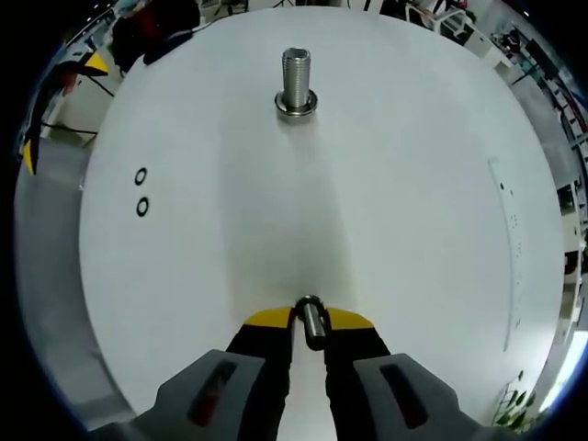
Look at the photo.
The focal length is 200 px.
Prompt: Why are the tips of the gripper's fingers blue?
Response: The tips of the gripper's fingers are not blue; they are yellow and black.

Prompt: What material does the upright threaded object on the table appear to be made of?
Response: It appears to be made of metal.

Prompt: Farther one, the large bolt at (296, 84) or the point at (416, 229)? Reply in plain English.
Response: The point at (416, 229) lies farther out.

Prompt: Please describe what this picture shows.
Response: A wide-angle view from a gripper shows its black and yellow fingers holding a small metallic cylindrical part over a white table, on which a threaded metal part stands upright and two small dark rings lie to the left.

